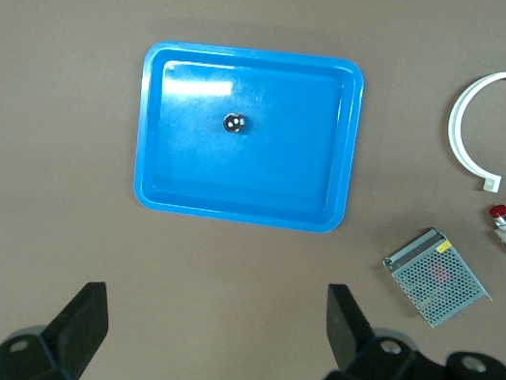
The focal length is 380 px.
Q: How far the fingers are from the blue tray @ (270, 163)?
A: The gap from the gripper tips to the blue tray is around 44.8 centimeters.
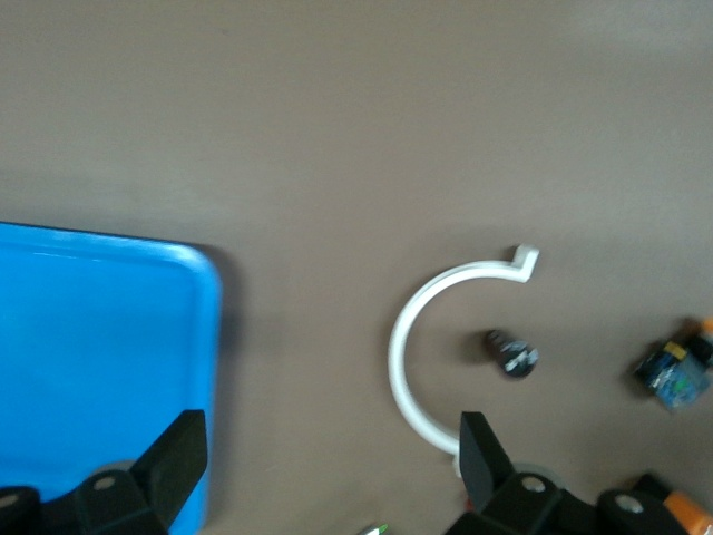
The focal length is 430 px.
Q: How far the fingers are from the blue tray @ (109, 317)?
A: The gap from the gripper tips to the blue tray is around 29.8 centimeters.
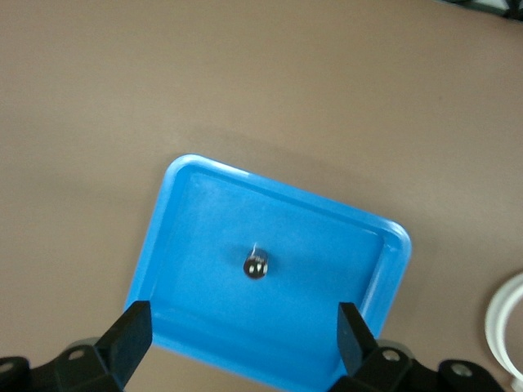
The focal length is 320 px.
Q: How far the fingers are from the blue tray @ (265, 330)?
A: The gap from the gripper tips to the blue tray is around 31.1 centimeters.
